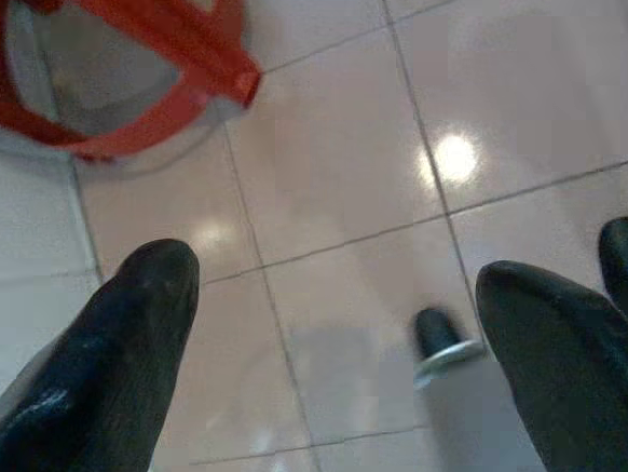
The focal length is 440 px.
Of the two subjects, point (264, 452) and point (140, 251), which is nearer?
point (140, 251)

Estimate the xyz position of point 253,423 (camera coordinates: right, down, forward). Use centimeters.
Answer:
(-10.2, 31.3, 72.9)

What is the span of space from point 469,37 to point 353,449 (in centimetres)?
63.3

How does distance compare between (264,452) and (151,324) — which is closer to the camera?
(151,324)

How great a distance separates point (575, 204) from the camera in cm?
58.8

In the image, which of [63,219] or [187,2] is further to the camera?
[63,219]

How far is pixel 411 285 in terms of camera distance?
642 millimetres

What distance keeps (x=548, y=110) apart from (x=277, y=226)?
41.9cm

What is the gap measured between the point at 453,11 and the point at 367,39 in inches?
4.89

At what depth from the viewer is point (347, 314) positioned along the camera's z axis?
26.40 inches

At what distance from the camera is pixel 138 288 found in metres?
0.074

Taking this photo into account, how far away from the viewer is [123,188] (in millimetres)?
781

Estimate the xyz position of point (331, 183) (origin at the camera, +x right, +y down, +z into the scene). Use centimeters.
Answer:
(2.7, -8.1, 67.5)

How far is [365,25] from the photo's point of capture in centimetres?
64.8

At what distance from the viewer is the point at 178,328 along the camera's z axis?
8.4 cm

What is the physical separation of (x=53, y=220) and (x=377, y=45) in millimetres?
564

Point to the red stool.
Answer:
(125, 25)

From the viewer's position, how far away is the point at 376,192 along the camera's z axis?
2.157 ft
